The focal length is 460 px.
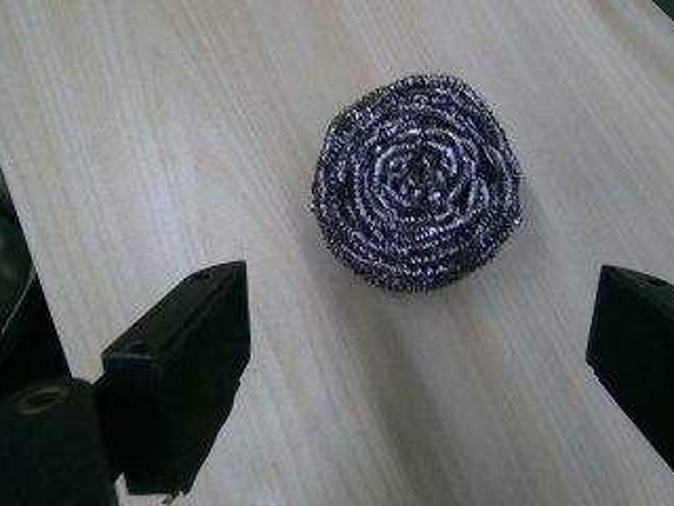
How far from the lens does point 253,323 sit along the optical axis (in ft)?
0.512

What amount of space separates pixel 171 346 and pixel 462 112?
91 millimetres

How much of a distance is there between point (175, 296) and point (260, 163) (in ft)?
0.294

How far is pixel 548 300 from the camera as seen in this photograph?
0.145 meters

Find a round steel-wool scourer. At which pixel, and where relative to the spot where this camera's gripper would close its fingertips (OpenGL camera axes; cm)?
[415, 182], offset (0.2, 2.4, -0.4)

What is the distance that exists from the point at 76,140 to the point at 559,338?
7.14 inches

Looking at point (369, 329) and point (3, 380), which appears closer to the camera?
point (369, 329)

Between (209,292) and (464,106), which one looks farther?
(464,106)

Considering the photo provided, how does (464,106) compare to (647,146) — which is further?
(647,146)

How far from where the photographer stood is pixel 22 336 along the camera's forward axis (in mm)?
261

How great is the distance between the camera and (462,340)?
147mm

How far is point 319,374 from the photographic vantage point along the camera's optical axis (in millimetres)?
151

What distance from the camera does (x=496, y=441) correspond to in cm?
14.2

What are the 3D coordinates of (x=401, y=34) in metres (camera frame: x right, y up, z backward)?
(0.023, 0.079, -0.164)

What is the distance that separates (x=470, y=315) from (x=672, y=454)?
8.2cm

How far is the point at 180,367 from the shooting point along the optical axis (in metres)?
0.069

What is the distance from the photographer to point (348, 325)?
0.499ft

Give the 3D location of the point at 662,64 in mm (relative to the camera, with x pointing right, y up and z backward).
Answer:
(114, 66, -150)
